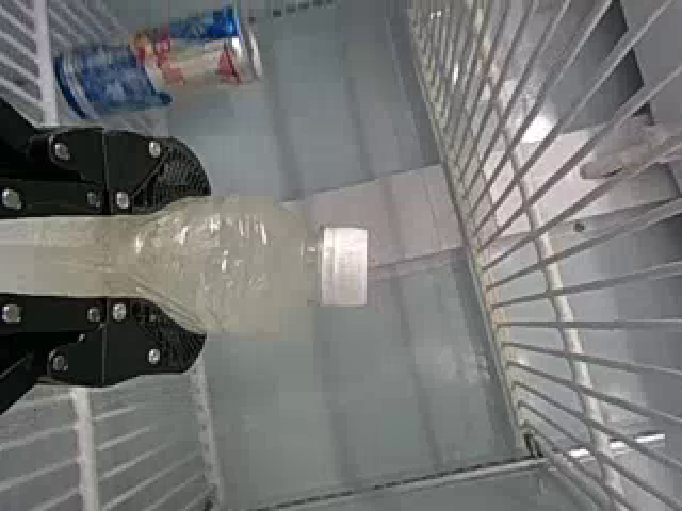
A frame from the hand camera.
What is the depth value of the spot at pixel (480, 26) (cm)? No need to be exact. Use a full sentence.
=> The range from the camera to the spot at pixel (480, 26) is 26 cm.
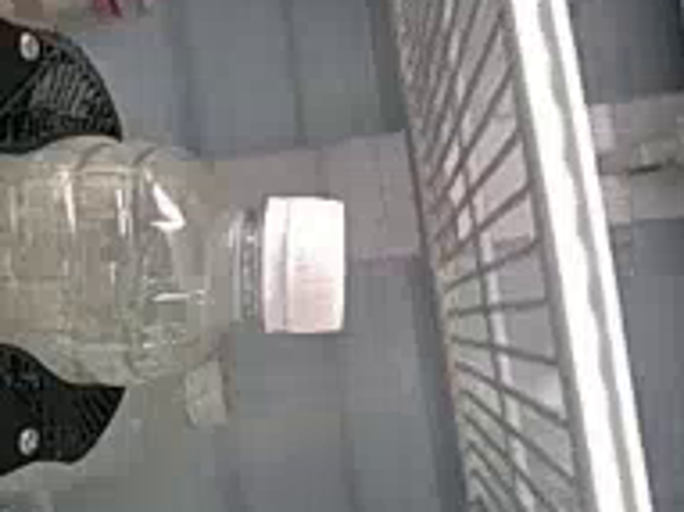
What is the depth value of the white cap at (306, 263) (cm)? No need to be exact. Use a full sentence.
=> The range from the camera to the white cap at (306, 263) is 16 cm.
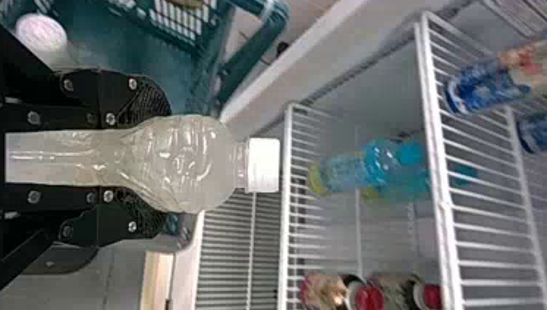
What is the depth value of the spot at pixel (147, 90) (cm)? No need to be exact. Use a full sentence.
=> The range from the camera to the spot at pixel (147, 90) is 16 cm.
